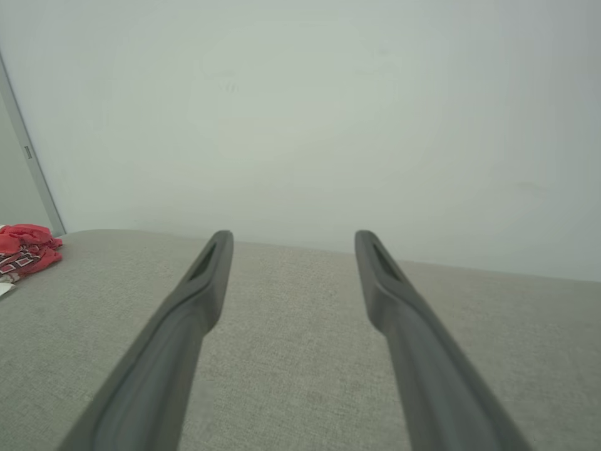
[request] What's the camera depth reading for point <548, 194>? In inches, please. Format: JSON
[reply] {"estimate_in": 20.2}
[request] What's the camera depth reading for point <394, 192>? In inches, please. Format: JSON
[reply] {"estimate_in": 23.4}
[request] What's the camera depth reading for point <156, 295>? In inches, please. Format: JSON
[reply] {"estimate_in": 14.8}
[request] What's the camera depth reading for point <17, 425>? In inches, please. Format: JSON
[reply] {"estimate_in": 9.1}
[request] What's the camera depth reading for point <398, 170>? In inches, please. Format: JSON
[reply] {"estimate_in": 22.6}
